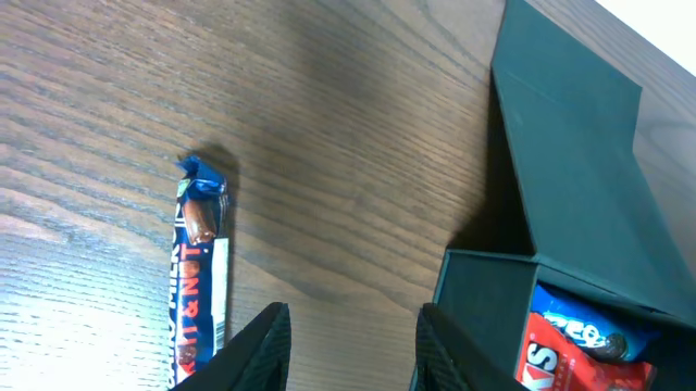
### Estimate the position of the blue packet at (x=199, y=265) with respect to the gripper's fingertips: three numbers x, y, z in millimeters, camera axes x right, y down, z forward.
(-77, 2, 86)

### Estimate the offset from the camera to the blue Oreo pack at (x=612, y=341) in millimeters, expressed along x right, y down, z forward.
(206, 114, 274)

